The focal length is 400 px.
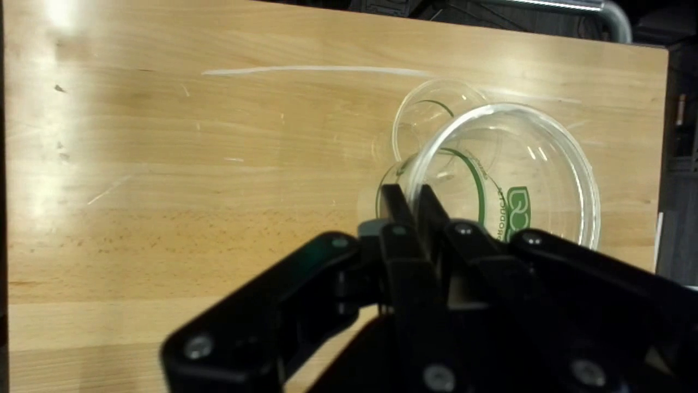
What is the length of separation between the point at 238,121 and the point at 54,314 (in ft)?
0.795

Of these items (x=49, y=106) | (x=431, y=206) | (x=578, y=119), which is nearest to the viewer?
(x=431, y=206)

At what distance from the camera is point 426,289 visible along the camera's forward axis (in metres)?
0.090

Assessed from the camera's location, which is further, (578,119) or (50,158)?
(578,119)

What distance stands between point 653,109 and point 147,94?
0.562 metres

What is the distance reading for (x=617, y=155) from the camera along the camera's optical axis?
1.544 feet

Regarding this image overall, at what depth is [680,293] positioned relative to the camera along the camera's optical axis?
9.5 centimetres

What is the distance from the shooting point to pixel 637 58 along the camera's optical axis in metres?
0.472

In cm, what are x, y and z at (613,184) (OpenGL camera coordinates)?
(31.0, 1.6, -47.2)

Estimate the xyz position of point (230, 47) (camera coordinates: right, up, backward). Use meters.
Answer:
(-0.115, 0.146, -0.388)

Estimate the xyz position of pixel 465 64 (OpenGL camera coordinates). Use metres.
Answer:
(0.125, 0.144, -0.432)

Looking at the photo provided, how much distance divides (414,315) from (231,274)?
0.338m

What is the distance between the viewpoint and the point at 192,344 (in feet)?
0.260

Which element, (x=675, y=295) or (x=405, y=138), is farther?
(x=405, y=138)

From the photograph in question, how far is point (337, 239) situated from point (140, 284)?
329mm

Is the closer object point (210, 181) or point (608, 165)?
point (210, 181)

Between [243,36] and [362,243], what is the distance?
0.332 metres

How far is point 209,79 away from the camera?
1.262ft

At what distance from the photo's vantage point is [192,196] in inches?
15.11

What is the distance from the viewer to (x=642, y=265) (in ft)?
1.603

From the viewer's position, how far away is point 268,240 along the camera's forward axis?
396 mm

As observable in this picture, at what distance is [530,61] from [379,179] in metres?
0.217

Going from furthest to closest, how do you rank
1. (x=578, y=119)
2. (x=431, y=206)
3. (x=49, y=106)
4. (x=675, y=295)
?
(x=578, y=119)
(x=49, y=106)
(x=431, y=206)
(x=675, y=295)
